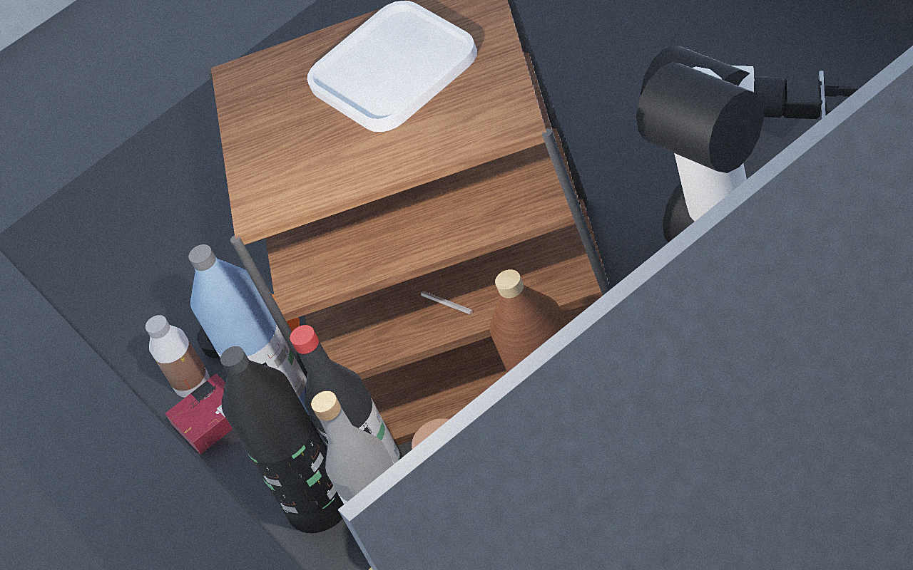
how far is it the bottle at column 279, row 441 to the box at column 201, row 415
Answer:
32 cm
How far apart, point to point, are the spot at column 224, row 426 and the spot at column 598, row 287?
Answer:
57 cm
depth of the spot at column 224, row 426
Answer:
294 cm
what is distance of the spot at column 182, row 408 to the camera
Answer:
297 cm
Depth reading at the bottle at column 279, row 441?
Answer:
266 cm
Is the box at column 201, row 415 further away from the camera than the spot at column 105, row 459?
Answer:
no
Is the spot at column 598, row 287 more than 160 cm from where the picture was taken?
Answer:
yes
